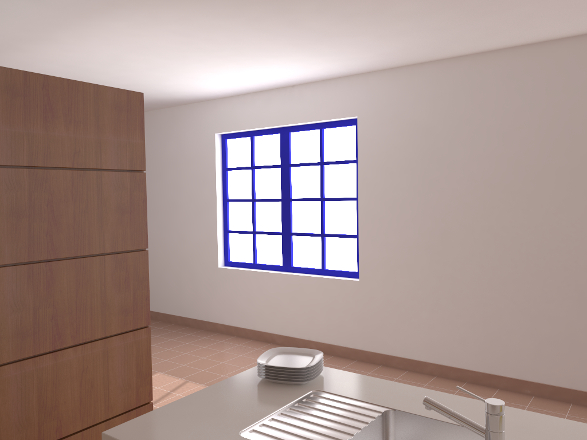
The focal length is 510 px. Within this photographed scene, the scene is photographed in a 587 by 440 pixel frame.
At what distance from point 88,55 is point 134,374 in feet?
7.72

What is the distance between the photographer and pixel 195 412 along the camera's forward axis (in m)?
1.57

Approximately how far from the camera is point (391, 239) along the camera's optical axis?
14.0 feet

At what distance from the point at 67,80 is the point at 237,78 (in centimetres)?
234

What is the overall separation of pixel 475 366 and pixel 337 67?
259 centimetres

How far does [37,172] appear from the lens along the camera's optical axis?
2.16 meters

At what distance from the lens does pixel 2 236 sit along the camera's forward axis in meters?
2.04

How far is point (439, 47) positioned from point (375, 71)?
0.76 meters

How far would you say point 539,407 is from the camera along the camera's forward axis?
346 cm

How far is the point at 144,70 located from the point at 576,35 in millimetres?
3181

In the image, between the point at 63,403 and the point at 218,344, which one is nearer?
the point at 63,403

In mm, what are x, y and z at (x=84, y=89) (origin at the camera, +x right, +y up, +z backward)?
(-955, 596, -2324)

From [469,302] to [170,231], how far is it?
3.46m

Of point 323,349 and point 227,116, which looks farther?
point 227,116

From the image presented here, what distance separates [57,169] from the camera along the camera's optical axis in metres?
2.23

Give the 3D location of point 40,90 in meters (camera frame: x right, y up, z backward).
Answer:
(-1.07, 0.55, -2.16)

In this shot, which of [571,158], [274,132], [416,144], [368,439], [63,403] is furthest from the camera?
[274,132]

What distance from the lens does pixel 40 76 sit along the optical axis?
216 centimetres

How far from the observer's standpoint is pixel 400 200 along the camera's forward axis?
4.19m

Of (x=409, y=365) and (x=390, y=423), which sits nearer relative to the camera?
(x=390, y=423)

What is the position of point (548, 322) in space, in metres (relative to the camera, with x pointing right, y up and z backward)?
(1.79, -0.72, -3.58)

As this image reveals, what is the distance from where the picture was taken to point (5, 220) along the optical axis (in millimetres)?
2052

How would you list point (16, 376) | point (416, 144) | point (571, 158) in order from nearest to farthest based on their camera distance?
point (16, 376)
point (571, 158)
point (416, 144)
